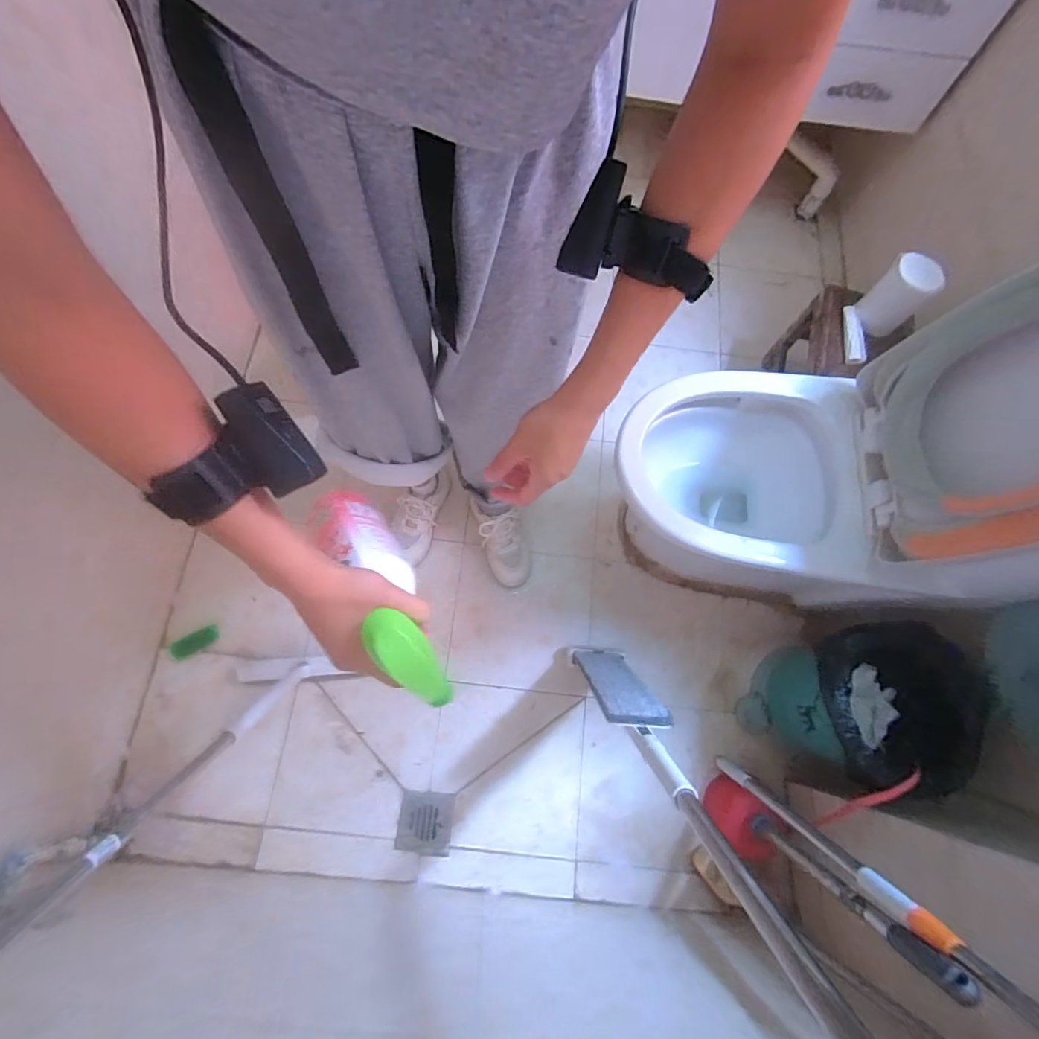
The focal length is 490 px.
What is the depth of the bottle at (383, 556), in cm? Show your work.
Opposite edges: (340, 492), (429, 705)
Real span: about 19.6 cm
Span in pixels = sqrt((429 - 340)^2 + (705 - 492)^2) = 231 px
Depth = focal length * real span / span in pixels = 490 * 19.6 / 231 = 41.6 cm
